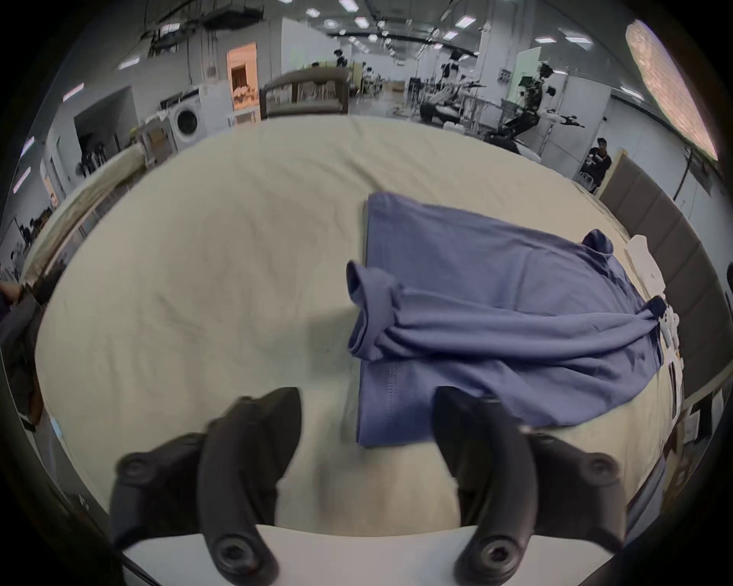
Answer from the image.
Q: How far into the scene is the surface at (373, 156), counting from the camera?
A: 14 inches
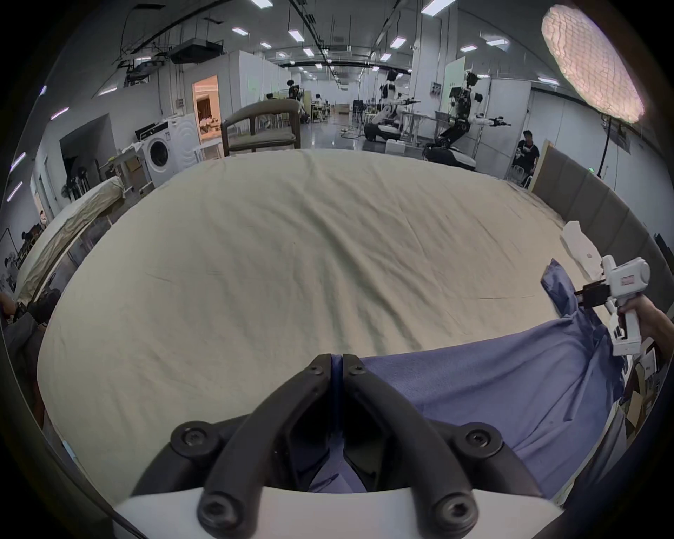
Q: How far into the scene is the surface at (395, 130), counting from the camera?
A: 121 inches
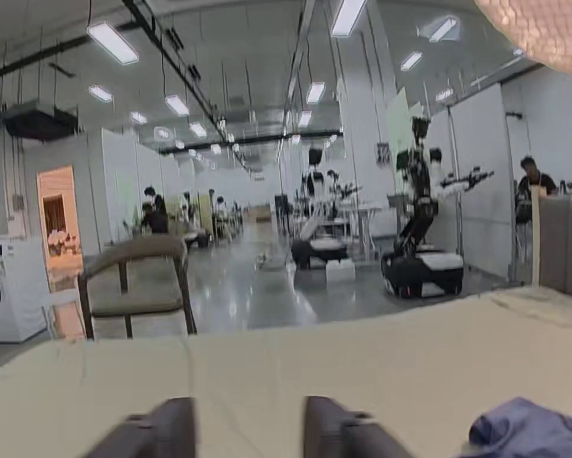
Q: How far into the scene is the surface at (248, 216), counting from the camera?
A: 307 inches
